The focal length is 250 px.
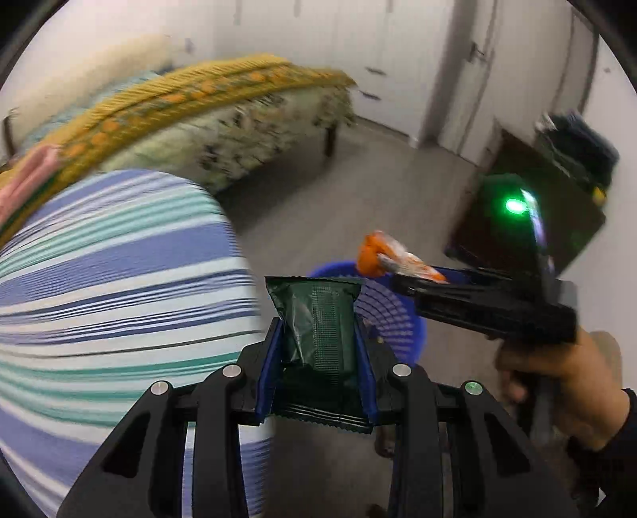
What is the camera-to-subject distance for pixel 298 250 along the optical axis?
83.3 cm

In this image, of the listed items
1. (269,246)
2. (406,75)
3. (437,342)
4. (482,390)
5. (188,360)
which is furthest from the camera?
(406,75)

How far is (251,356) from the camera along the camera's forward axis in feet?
0.293

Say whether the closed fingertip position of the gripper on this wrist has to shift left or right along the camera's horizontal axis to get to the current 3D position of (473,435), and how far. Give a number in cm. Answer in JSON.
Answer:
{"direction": "right", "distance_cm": 4.4}

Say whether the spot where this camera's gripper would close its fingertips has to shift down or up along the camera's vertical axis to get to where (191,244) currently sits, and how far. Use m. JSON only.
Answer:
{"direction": "up", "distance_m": 0.057}

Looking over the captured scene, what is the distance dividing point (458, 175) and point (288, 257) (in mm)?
1368

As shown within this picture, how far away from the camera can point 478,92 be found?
3.899ft

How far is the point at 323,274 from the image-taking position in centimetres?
47.9

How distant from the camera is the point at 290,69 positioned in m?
0.860

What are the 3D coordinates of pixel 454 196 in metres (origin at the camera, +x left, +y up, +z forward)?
(-0.792, 0.405, 1.214)

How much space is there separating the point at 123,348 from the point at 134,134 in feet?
1.790

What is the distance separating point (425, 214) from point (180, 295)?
110.5 cm

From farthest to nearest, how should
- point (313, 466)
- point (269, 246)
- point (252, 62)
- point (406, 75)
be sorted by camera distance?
point (406, 75), point (252, 62), point (269, 246), point (313, 466)

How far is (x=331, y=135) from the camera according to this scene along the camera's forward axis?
118.2 cm

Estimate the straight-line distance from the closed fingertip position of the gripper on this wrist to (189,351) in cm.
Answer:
9.9

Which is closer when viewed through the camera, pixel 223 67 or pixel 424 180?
pixel 223 67

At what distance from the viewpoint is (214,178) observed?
25.99 inches

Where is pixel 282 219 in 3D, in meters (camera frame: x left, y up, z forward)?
(0.134, 0.179, 0.914)

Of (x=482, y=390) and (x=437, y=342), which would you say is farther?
(x=437, y=342)

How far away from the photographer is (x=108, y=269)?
18.3 cm

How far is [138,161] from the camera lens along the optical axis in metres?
0.426

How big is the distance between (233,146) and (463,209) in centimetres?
83.8

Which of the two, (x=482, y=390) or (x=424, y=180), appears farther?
(x=424, y=180)

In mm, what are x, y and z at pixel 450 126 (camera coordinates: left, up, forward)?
(-1079, 1141, 1532)

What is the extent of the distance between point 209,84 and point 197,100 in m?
0.094

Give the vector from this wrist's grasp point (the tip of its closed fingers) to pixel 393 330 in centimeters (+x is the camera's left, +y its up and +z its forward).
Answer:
(-17.2, -11.0, 39.5)

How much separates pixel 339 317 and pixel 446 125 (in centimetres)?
212.8
